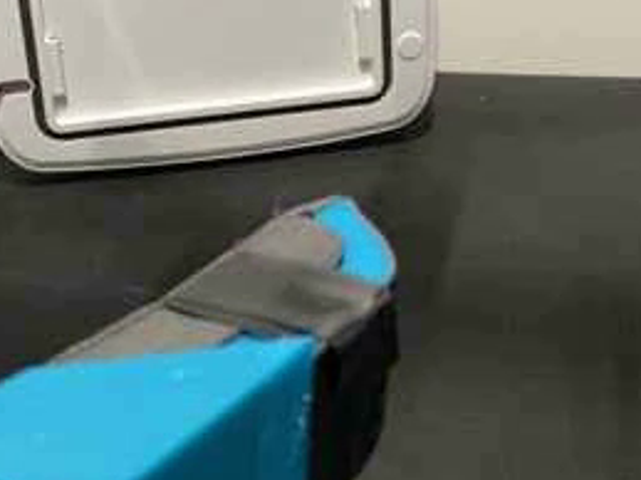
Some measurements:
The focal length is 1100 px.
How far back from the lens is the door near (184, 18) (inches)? 24.6 inches.
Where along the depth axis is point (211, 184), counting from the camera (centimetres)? 63.0 centimetres.
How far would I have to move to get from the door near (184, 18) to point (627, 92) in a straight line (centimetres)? 29.3 centimetres.
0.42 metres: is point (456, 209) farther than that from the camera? Yes.
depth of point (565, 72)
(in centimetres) 76.7 centimetres.
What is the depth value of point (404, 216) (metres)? 0.580 metres.
